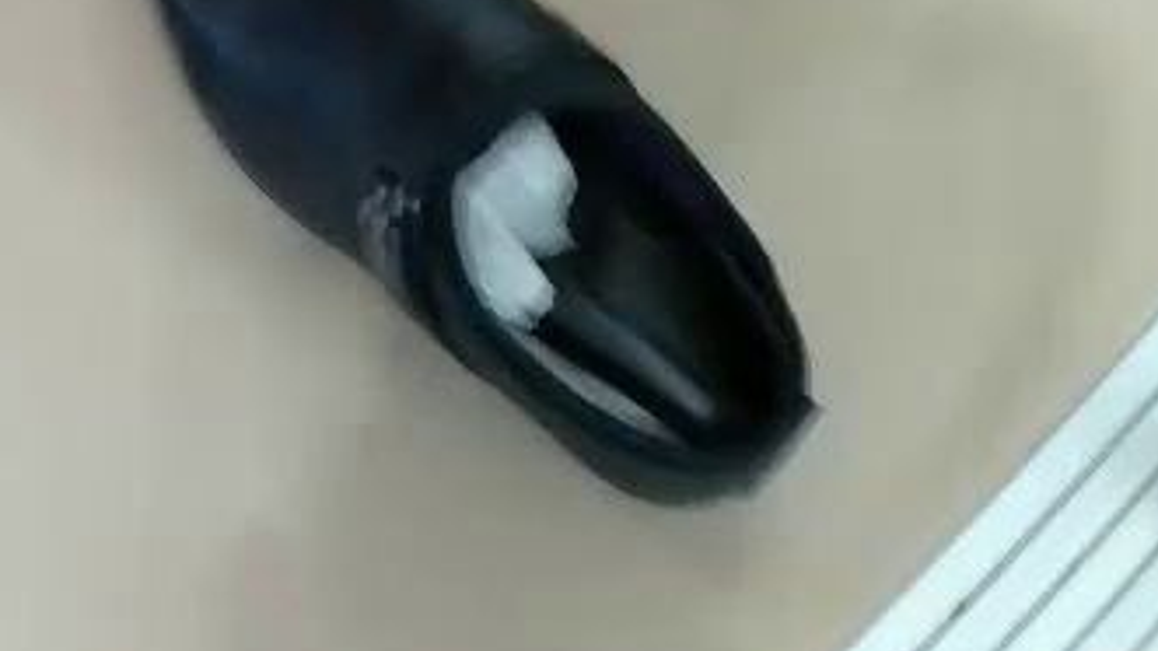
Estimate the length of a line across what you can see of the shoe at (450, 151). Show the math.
Physical span ~ 8.2 cm
Opposite edges: (354, 258), (566, 25)
Apparent span = sqrt((566 - 354)**2 + (258 - 25)**2) = 315 px
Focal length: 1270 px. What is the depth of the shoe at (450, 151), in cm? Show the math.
Depth = focal length * physical span / apparent span = 1270 * 8.2 / 315 = 33.1 cm
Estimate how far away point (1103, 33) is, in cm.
43.6
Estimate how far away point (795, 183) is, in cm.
41.0
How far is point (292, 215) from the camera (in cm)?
35.0
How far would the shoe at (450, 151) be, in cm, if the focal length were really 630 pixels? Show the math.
Depth = focal length * physical span / apparent span = 630 * 8.2 / 315 = 16.4 cm
